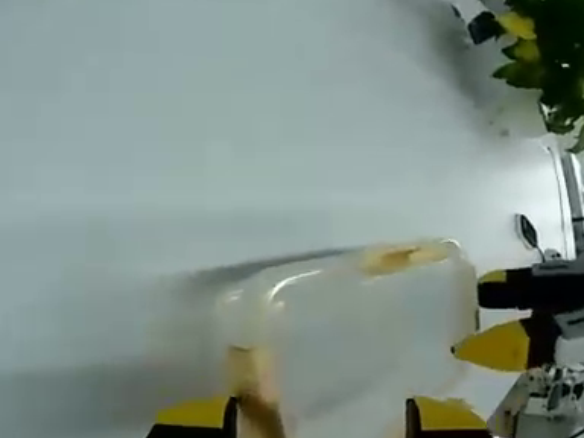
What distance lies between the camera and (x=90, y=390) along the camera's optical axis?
12.4 cm

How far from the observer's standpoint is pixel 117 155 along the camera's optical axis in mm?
157

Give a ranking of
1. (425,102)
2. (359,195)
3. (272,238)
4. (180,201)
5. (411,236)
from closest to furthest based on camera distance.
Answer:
(180,201) → (272,238) → (359,195) → (411,236) → (425,102)

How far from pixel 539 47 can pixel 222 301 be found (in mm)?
516

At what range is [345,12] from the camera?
0.298 m

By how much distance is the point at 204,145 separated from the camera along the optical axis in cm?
18.8

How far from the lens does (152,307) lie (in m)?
0.155

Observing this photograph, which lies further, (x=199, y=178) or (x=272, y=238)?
(x=272, y=238)

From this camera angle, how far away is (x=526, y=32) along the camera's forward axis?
306 mm

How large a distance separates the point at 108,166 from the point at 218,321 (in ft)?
0.348

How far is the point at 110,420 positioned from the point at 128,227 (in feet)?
0.341

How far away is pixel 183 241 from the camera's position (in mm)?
171

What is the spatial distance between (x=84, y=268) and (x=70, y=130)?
7.5cm

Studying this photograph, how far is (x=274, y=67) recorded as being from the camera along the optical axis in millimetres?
229

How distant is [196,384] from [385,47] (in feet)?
1.225

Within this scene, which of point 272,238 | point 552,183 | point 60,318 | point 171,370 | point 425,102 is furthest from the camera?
point 552,183

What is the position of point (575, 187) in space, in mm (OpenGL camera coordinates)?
(2483, 359, -2021)

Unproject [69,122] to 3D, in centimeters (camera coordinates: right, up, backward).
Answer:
(-12.4, 5.6, -14.2)

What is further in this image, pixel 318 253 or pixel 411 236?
pixel 411 236

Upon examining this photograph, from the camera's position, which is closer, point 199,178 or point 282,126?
point 199,178

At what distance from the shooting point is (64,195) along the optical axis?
0.137 metres

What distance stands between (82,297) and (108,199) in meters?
0.052

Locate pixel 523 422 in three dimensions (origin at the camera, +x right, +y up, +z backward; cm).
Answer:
(198.0, -172.3, -181.5)
